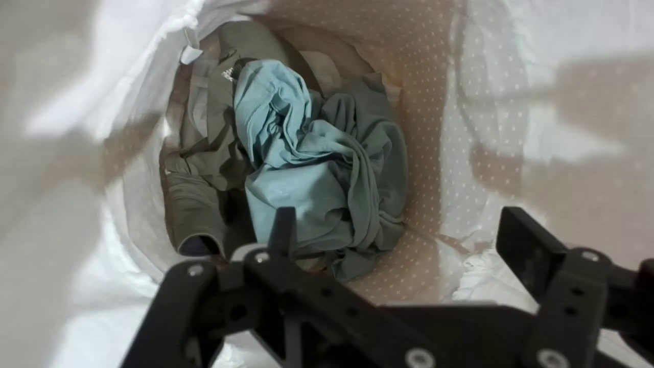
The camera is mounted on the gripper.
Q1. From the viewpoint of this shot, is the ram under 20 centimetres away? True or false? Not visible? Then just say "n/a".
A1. n/a

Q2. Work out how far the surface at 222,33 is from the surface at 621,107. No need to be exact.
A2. I get 41 centimetres.

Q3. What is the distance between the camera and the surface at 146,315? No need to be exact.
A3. Close to 9 centimetres.

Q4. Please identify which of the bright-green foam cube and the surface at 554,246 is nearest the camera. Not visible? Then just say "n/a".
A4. n/a

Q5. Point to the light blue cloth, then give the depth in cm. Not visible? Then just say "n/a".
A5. 296,184, 39 centimetres

